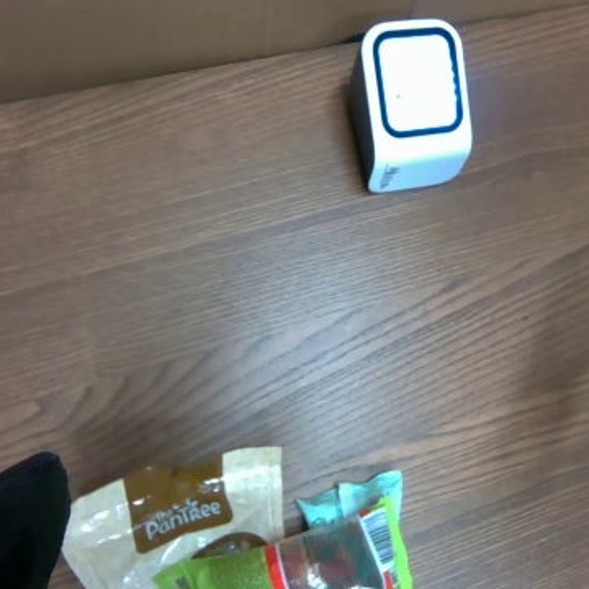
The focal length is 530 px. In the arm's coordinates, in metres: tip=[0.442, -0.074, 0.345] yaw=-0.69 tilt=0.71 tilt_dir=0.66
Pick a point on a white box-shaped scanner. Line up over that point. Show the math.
White box-shaped scanner: pixel (409, 105)
Where the gripper would land: (258, 435)
Gap right in the image ≈ 0.108 m
Gap up in the image ≈ 0.268 m
Image right, in the arm's axes = (cos(yaw), sin(yaw)) = (cos(-0.69), sin(-0.69)) = (0.771, -0.637)
Image up, in the arm's axes = (-sin(yaw), cos(yaw)) = (0.637, 0.771)
Move = gap right · image right + gap up · image up = 0.108 · (0.771, -0.637) + 0.268 · (0.637, 0.771) = (0.254, 0.138) m
Goal = tip + move = (0.442, -0.074) + (0.254, 0.138) = (0.696, 0.064) m
Distance to move = √(0.254² + 0.138²) = 0.289 m
Lined up before the move (within 0.02 m)? 0.289 ≥ 0.02, so no
